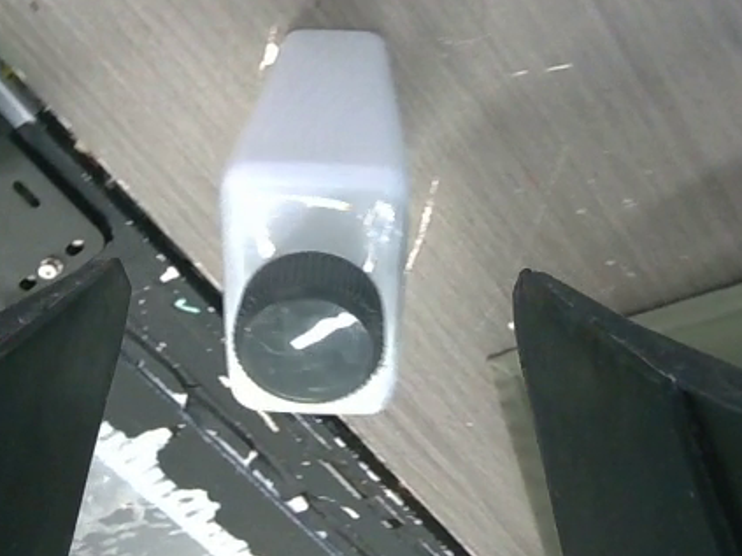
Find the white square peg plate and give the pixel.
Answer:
No white square peg plate in view, so I can't say.
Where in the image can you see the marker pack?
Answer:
I'd need a view that shows the marker pack, and this one doesn't.
